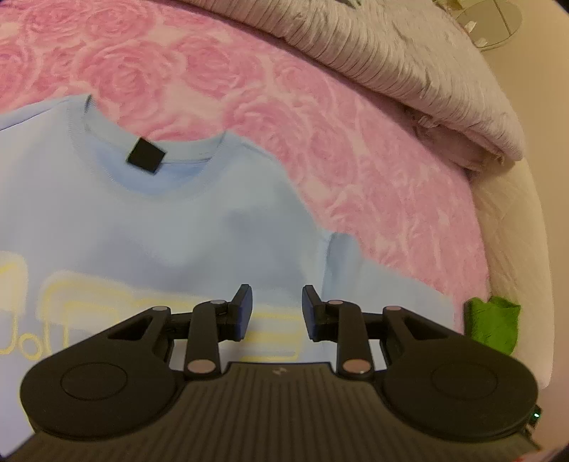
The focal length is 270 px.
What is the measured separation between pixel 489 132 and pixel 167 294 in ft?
2.500

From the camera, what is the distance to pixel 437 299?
0.453 meters

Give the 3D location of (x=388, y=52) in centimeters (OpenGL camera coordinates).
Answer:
(21.3, 34.2, -39.6)

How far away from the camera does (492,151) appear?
1.873 feet

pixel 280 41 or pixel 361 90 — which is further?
pixel 361 90

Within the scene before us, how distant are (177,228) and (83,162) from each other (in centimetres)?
11.2

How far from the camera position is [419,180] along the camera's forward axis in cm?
52.5

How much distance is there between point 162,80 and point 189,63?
51 millimetres

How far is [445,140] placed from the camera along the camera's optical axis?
60.4 cm

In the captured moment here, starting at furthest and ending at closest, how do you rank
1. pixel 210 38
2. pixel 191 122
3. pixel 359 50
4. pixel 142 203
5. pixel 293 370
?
1. pixel 359 50
2. pixel 210 38
3. pixel 191 122
4. pixel 142 203
5. pixel 293 370

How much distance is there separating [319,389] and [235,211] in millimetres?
215

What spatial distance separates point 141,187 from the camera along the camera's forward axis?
0.217 metres

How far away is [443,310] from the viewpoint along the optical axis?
45.9 cm

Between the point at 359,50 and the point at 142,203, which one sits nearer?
the point at 142,203

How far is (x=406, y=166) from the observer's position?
50.6 centimetres

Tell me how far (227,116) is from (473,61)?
757 millimetres

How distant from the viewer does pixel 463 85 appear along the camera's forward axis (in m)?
0.443

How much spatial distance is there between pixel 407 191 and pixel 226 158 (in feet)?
1.249

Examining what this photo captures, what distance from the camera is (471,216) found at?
709 millimetres

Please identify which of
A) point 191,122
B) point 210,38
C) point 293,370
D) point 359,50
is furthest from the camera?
point 359,50

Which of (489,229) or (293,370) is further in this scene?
(489,229)

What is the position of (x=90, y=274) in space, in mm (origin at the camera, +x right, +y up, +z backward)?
(-151, -37, -172)

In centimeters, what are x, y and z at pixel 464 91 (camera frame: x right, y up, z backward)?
(43.2, 31.8, -44.0)
